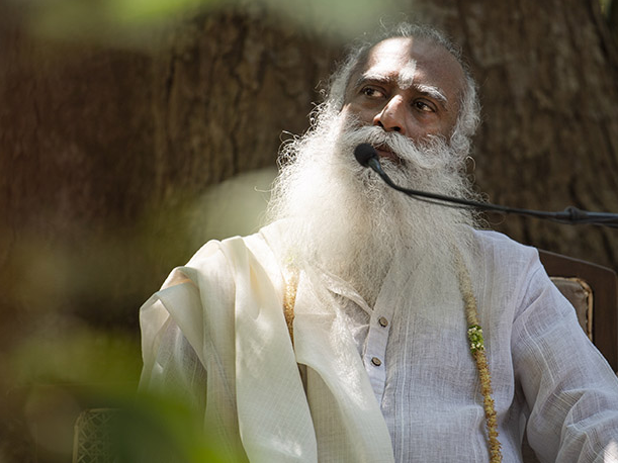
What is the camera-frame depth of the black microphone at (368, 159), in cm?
310.0
